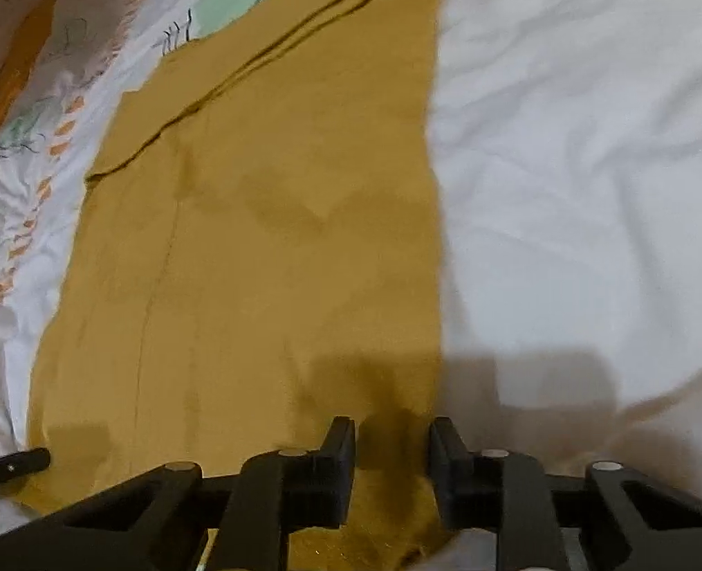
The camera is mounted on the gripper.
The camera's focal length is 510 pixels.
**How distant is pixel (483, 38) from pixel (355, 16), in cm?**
Estimated: 10.7 centimetres.

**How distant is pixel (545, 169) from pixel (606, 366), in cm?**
Estimated: 7.2 centimetres.

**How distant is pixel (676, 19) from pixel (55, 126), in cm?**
Estimated: 89.2 centimetres.

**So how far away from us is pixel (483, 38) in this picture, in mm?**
Approximately 218 millimetres.

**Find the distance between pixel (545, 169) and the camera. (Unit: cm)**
16.7 centimetres, roughly.

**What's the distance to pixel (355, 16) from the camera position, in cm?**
29.2 centimetres from the camera.

